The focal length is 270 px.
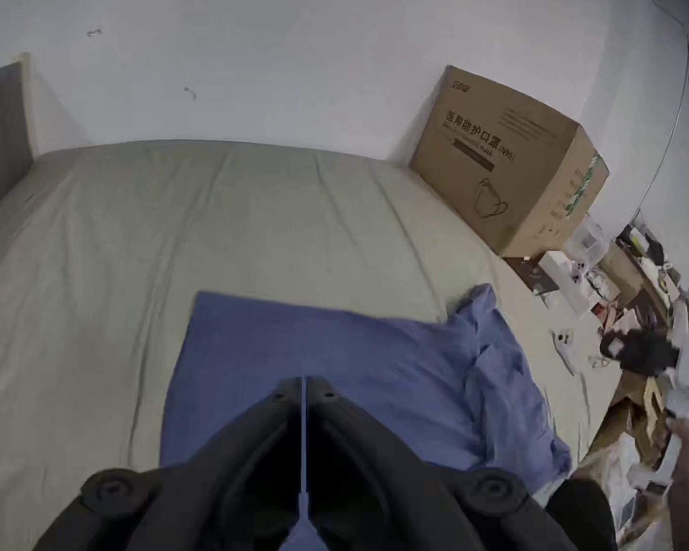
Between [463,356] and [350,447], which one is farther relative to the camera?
[463,356]

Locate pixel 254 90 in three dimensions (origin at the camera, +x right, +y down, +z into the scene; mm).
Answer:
(-267, -596, 709)

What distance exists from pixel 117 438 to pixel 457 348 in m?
0.505

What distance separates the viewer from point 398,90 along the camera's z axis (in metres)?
0.884

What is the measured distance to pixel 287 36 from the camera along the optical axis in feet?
2.009

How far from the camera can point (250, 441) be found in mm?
65

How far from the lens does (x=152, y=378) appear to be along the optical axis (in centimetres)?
25.3

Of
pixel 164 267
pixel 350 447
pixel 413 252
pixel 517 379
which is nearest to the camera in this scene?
pixel 350 447

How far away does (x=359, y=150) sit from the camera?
1026 mm

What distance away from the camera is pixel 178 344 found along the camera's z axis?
0.971ft

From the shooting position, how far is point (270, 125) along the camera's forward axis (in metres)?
0.817

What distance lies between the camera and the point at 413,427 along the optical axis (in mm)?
327

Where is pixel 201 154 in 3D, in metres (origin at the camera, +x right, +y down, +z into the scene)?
(-0.405, -0.353, 0.663)

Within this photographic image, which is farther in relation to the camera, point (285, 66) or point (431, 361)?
point (285, 66)

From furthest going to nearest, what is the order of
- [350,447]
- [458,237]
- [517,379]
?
1. [458,237]
2. [517,379]
3. [350,447]

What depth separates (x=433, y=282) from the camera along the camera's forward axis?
57.2cm

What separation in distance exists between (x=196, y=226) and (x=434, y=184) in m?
0.925

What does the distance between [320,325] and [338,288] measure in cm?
9.1

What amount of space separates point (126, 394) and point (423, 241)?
26.70 inches

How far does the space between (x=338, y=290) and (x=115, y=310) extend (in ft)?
1.159

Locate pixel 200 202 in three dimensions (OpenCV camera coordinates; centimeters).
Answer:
(-30.1, -15.5, 50.7)

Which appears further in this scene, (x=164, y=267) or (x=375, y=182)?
(x=375, y=182)

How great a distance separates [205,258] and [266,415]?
395 mm
